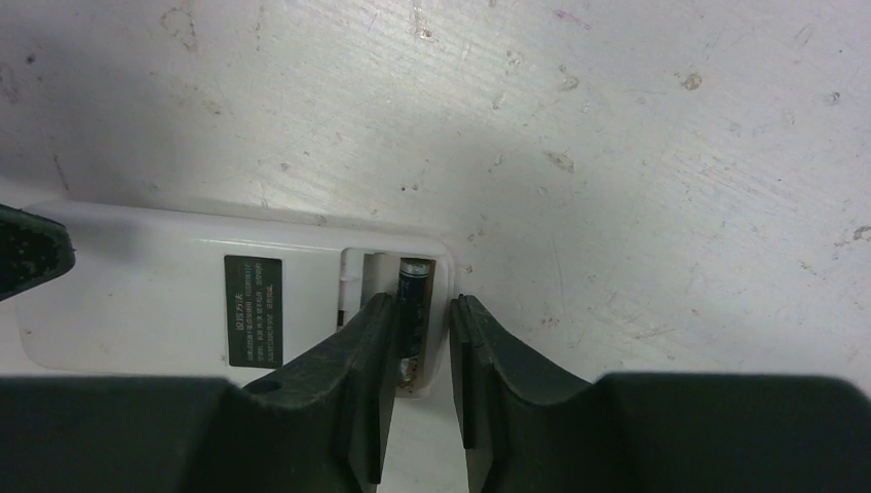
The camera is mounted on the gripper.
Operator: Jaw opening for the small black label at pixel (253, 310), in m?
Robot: 0.017 metres.
